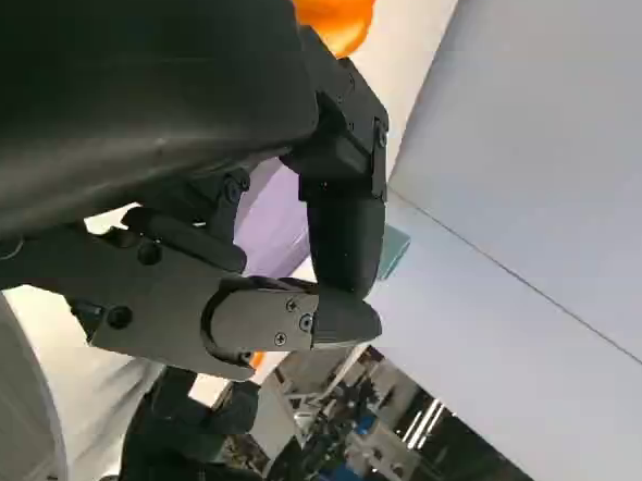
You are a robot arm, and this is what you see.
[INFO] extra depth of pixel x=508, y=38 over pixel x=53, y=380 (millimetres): 233
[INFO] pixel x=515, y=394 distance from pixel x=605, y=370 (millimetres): 188
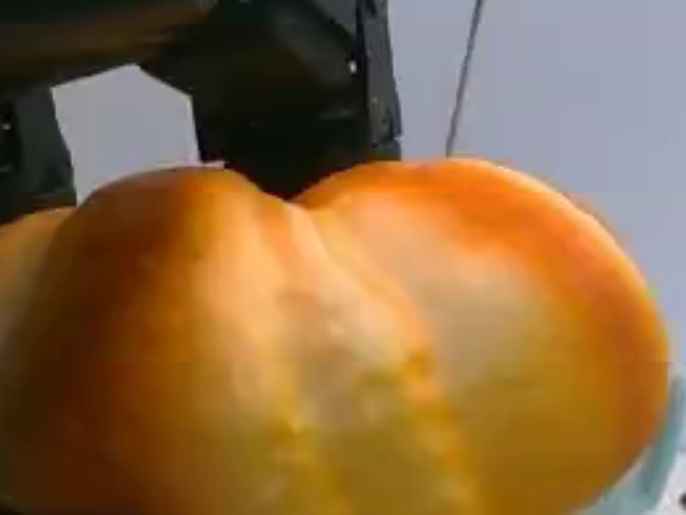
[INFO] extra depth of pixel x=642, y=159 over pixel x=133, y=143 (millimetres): 123
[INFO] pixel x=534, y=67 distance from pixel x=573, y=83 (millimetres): 27
